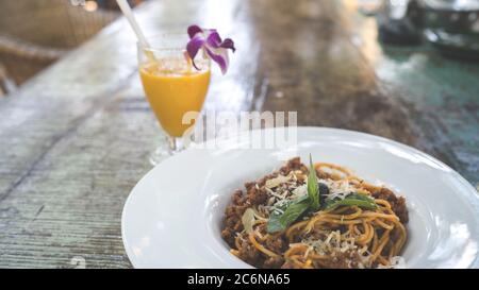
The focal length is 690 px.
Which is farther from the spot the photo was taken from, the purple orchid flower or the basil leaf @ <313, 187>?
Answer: the purple orchid flower
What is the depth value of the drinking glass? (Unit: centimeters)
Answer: 77.2 cm
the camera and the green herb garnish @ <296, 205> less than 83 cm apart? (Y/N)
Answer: Y
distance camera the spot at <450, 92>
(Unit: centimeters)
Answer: 98.9 cm
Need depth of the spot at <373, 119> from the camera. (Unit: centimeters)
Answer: 89.0 cm
